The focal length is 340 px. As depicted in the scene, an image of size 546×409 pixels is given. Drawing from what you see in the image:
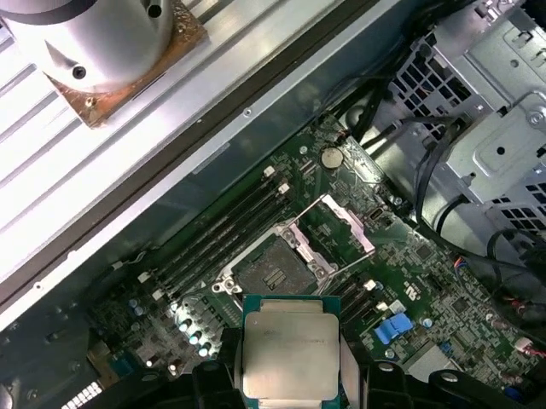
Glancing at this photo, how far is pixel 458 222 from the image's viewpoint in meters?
0.329

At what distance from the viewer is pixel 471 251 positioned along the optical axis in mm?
326

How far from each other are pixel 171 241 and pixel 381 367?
245mm

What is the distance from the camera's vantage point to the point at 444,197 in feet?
1.089

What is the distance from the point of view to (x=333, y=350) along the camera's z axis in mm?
149

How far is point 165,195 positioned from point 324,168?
182mm

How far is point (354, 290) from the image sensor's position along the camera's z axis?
30.8cm

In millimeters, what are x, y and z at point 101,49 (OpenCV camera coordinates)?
(-148, -139, 293)

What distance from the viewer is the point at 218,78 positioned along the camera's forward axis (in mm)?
351

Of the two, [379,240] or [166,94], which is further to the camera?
[166,94]

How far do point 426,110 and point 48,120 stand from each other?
38.0cm

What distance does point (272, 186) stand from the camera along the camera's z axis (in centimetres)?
31.5

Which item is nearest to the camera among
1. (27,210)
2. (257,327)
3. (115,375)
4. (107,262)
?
(257,327)

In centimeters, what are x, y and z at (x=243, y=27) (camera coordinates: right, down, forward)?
(-2.9, -19.0, 35.4)

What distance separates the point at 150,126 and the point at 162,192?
0.675ft

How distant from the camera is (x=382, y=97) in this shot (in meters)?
0.333

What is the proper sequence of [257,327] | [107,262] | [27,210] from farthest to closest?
[27,210] → [107,262] → [257,327]

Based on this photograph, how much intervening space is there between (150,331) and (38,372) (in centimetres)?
10.8

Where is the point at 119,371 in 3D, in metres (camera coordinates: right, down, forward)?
(-0.135, 0.146, 0.299)

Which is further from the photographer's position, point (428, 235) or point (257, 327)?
point (428, 235)

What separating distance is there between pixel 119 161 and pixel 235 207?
135 mm

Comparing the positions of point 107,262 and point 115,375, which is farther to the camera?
point 115,375

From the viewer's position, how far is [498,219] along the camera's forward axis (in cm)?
33.1
